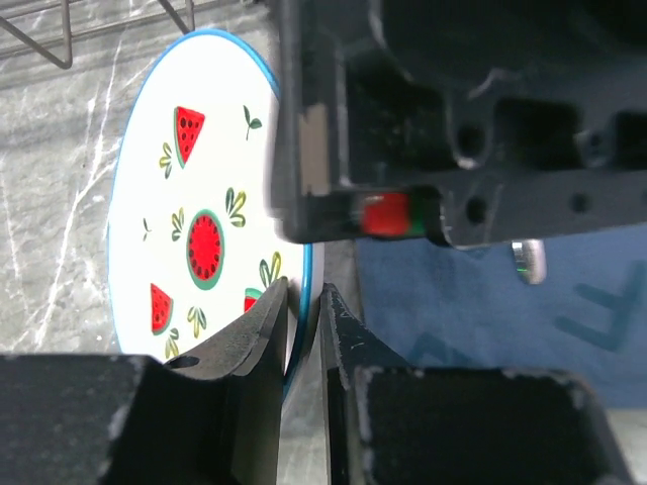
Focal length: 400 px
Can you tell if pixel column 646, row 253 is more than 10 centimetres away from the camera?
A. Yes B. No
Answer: A
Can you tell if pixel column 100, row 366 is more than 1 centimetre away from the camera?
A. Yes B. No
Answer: A
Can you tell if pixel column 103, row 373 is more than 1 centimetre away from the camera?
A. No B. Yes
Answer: B
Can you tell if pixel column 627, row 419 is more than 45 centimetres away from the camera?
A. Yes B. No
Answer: B
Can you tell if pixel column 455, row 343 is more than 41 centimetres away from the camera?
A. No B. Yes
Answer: A
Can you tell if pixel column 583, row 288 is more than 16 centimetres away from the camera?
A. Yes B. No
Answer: A
